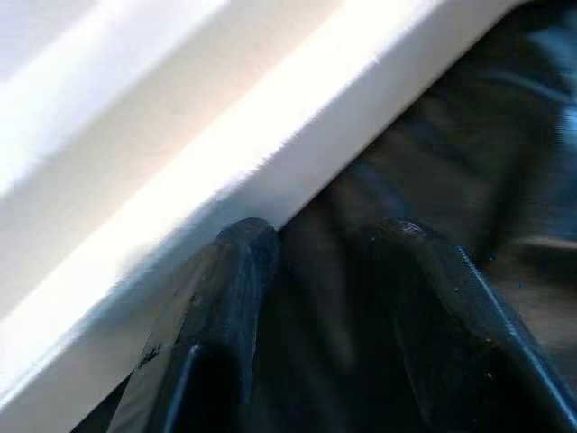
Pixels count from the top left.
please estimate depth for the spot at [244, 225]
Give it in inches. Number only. 3.8
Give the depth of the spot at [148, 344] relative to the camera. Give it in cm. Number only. 6.0
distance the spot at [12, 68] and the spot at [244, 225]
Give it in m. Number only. 0.116
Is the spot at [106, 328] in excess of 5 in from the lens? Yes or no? no
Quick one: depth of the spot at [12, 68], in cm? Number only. 13.6
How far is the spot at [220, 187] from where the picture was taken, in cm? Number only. 9.5
